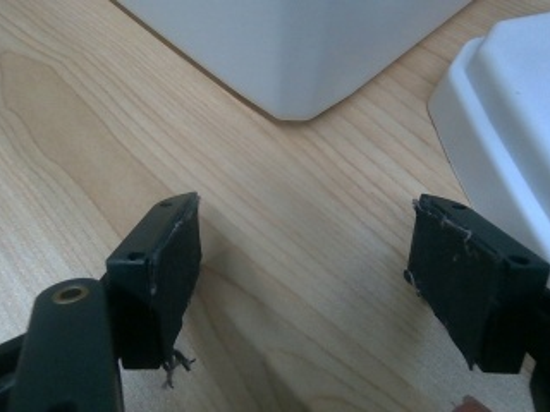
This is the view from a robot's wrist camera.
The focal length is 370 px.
1. Tell me how far into the scene the spot at pixel 478,30 sits, measured from the camera. Roughly is fine.
16 centimetres
2. Can you tell how far the spot at pixel 483,133 is from the camera? Roughly is fine.
11 centimetres
3. By how much does the camera's distance to the spot at pixel 62,35 exceed its distance to the spot at pixel 487,52? Roughly is fine.
4 centimetres
4. How far is the spot at pixel 224,210 from where the picture was taken? Roughly is fine.
12 centimetres
5. Is the spot at pixel 363,18 more distant from the camera than 7 centimetres? Reply YES or NO.
YES
6. From this vantage point, how far off is the spot at pixel 131,215? Roughly is fine.
12 centimetres
